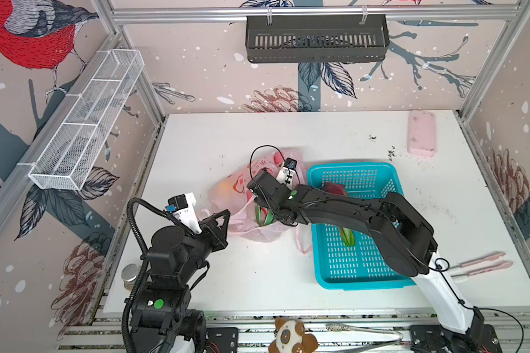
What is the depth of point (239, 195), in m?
0.932
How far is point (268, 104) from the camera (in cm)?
126.9
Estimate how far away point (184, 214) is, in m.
0.679
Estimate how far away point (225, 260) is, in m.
0.877
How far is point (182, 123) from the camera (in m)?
1.259
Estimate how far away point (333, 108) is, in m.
1.278
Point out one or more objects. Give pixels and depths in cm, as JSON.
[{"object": "red dragon fruit", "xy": [328, 187], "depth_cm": 93.2}, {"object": "black hanging wire basket", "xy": [297, 38], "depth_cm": 109.9}, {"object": "horizontal aluminium frame bar", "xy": [117, 14], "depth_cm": 96.3}, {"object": "white wire mesh shelf", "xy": [73, 145], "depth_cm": 74.5}]
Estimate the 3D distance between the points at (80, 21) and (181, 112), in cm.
48.1
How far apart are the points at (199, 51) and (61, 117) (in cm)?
48.2
